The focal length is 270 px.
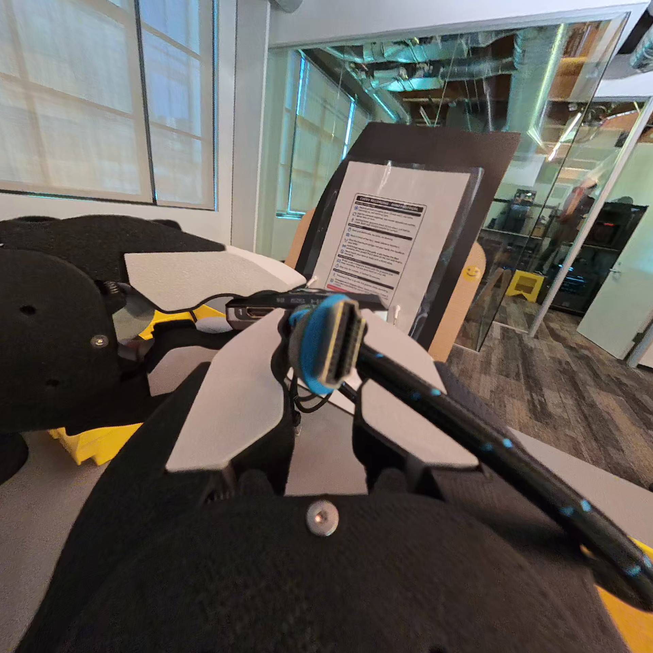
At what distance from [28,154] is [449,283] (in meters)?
3.036

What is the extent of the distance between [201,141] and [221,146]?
0.211m

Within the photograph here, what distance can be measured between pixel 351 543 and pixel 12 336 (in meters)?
0.131

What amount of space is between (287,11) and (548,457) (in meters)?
3.958

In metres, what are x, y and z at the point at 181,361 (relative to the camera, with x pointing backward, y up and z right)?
(-0.135, -0.017, -0.072)

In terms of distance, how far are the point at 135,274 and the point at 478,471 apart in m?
0.136

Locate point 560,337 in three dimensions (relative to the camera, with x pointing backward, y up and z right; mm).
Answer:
(-3560, -148, 3043)

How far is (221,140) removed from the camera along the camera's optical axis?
3.078 meters

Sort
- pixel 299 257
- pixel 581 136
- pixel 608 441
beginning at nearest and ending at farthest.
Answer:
pixel 299 257, pixel 608 441, pixel 581 136

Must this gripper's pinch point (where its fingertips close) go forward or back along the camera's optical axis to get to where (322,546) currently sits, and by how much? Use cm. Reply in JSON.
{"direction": "back", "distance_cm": 9.8}

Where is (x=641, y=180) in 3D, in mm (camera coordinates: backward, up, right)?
(-3736, 1992, 4292)

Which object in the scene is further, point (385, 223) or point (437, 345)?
point (385, 223)

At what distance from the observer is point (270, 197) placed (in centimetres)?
354.9

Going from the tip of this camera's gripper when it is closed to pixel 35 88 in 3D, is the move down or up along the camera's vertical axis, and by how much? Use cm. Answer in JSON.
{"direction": "up", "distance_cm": 164.3}

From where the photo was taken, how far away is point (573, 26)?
2511mm

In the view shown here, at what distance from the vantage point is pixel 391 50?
299.1 cm

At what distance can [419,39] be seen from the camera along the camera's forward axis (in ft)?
8.989

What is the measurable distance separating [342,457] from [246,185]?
139.63 inches

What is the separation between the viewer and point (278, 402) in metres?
0.078

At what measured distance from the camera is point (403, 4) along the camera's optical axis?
2160 mm

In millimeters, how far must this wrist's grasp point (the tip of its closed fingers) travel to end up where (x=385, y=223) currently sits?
369

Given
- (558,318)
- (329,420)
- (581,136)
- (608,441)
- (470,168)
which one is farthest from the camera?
(558,318)

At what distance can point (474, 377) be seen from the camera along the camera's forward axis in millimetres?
2210

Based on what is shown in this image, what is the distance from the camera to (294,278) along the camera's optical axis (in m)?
0.160

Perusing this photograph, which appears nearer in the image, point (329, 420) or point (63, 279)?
point (63, 279)

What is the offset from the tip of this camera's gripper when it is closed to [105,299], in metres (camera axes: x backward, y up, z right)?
(0.034, 0.004, -0.088)

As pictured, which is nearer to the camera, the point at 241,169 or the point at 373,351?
the point at 373,351
